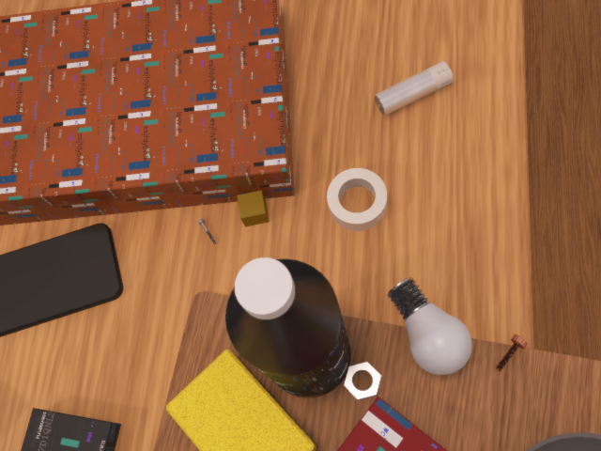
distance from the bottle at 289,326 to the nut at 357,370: 7.1 in
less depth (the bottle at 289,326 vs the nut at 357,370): the bottle
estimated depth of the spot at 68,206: 23.8 in
